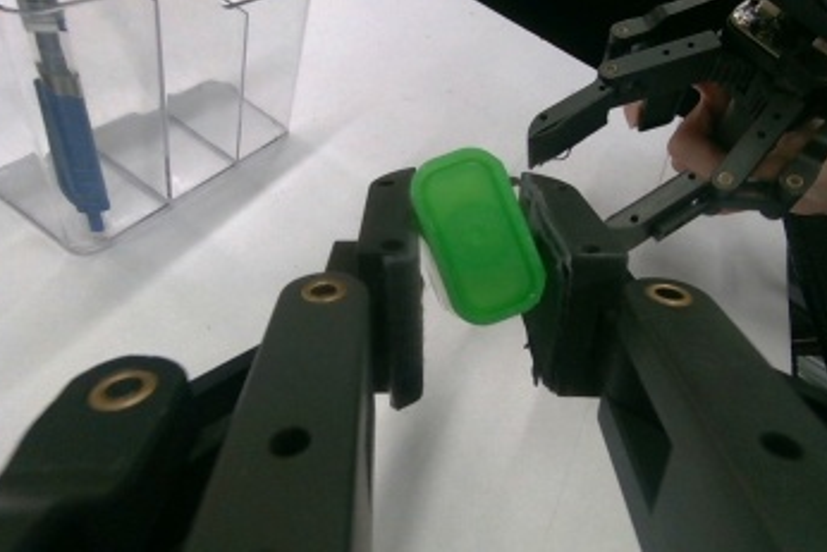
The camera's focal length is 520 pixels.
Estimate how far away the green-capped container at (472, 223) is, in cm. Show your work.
Physical size ≈ 1.7 cm
Edges: (434, 252), (521, 218)
Apparent size = sqrt((521 - 434)^2 + (252 - 218)^2) = 93 px
Distance from the camera = focal length * physical size / apparent size = 520 * 1.7 / 93 = 9.5 cm
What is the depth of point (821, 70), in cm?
19.4
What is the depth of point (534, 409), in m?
0.227
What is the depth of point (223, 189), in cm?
24.8
